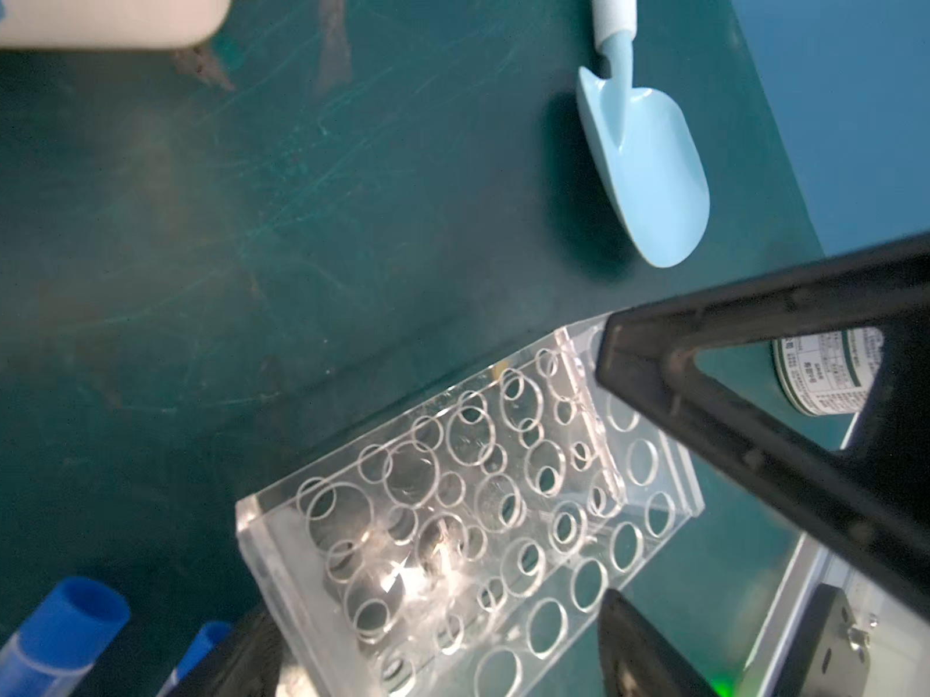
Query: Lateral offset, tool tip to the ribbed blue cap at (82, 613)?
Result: left by 7.4 cm
